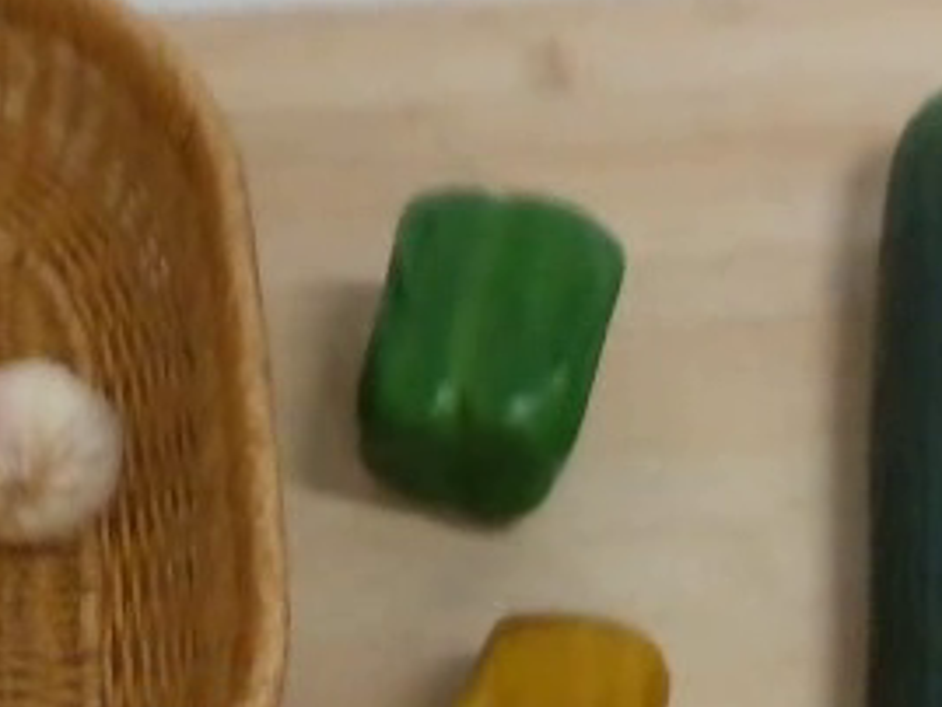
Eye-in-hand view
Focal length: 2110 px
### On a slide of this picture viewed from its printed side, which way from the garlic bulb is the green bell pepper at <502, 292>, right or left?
right

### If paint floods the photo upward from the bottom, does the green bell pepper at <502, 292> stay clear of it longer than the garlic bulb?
yes

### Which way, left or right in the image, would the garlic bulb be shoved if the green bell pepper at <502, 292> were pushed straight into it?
left

